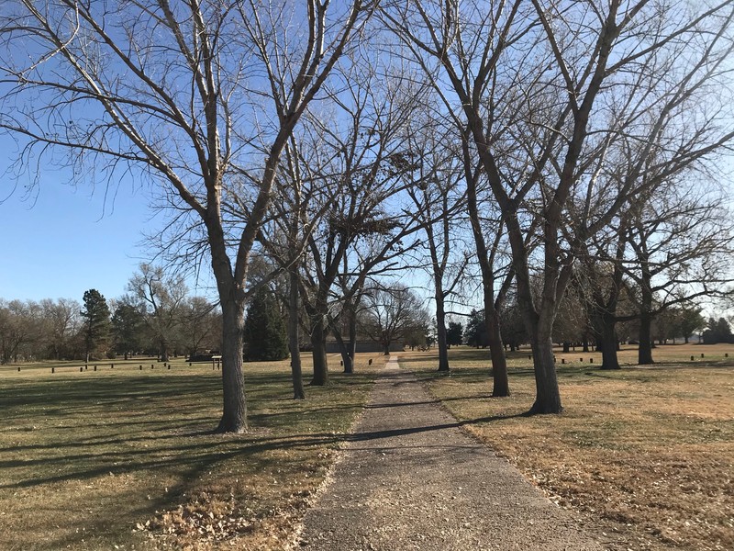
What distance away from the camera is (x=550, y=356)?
12.1 meters

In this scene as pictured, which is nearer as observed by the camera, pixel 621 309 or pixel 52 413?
pixel 52 413

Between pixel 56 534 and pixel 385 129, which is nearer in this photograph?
pixel 56 534

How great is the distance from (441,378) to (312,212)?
14.8 metres

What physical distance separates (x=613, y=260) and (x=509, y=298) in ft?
35.3

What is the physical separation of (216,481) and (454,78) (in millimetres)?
9583

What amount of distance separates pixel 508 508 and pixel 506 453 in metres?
2.71

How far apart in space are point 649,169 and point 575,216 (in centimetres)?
159

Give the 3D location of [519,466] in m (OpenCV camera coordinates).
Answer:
(2.01, 2.52, 7.10)

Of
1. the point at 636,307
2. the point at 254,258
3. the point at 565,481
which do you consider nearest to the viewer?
the point at 565,481

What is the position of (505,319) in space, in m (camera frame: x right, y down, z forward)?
(7.11, 2.24, 27.72)

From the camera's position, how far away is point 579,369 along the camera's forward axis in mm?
30938

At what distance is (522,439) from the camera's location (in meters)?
9.03

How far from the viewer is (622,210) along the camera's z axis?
1228 centimetres

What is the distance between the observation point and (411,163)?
13.2m

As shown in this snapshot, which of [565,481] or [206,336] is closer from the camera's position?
[565,481]

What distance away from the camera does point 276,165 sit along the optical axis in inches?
411

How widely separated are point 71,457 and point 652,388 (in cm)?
1802

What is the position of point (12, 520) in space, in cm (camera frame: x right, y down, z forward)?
(-334, 230, 507)

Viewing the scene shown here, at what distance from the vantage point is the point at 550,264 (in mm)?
11430

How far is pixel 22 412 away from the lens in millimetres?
14445

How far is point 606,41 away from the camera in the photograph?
9.94 meters

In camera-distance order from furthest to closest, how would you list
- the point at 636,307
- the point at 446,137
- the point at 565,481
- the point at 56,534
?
1. the point at 636,307
2. the point at 446,137
3. the point at 565,481
4. the point at 56,534
